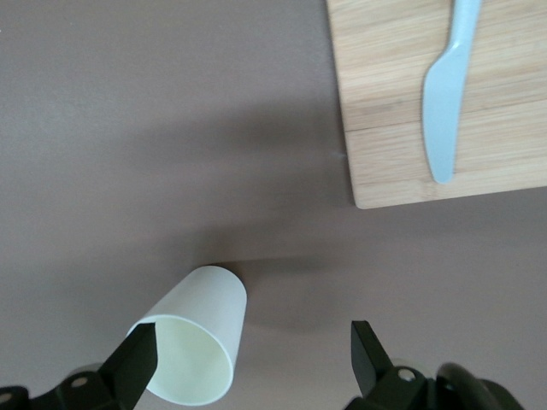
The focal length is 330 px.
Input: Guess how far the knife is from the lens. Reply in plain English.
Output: Its depth is about 20.2 centimeters.
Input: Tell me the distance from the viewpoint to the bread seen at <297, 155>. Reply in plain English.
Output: I can't find the bread in this picture.
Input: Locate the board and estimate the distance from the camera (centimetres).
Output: <385, 128>, 21.4 centimeters
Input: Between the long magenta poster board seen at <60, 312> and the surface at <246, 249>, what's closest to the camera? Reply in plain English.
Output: I can't spot any long magenta poster board.
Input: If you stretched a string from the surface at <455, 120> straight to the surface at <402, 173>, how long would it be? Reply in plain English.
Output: Just about 4.5 centimeters.
